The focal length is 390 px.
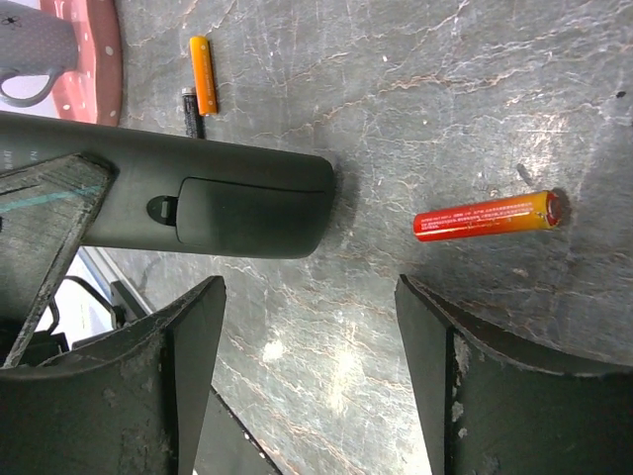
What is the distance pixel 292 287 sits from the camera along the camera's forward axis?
0.208 m

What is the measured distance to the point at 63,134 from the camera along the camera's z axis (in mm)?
126

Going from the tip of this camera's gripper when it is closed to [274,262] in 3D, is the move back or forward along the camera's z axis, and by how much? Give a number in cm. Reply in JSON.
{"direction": "forward", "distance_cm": 6.7}

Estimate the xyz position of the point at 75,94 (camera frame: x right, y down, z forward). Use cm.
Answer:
(-26.5, -15.9, 42.4)

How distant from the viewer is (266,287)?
0.741ft

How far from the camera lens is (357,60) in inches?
5.91

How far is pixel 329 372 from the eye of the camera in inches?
7.77

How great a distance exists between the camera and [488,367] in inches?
2.92

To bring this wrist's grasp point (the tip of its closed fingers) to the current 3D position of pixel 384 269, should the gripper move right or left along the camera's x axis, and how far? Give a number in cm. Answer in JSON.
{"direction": "right", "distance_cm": 3.1}

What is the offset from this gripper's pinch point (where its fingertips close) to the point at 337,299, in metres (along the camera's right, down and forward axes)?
(0.013, 0.011, 0.034)

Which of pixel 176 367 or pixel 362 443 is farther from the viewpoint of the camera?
pixel 362 443

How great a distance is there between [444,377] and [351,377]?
94mm

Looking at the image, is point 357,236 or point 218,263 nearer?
point 357,236

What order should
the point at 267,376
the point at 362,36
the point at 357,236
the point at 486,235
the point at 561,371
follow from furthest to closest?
1. the point at 267,376
2. the point at 357,236
3. the point at 362,36
4. the point at 486,235
5. the point at 561,371

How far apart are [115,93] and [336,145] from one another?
0.263 m

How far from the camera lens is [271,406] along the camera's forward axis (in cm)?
24.7

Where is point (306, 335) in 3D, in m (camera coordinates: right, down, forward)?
(-0.005, 0.052, 0.207)

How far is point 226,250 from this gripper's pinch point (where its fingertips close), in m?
0.036

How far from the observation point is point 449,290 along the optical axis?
13.9cm

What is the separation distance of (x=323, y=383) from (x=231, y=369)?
0.336 feet

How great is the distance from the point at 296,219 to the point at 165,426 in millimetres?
86

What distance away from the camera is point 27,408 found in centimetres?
4.8

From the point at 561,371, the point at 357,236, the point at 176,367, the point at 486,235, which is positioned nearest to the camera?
the point at 561,371

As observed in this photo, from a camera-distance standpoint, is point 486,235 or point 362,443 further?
point 362,443

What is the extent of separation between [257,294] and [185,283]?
10.5 cm

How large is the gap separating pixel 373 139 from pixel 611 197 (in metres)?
0.080

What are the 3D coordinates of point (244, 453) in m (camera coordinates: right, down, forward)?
(-0.052, 0.161, 0.287)
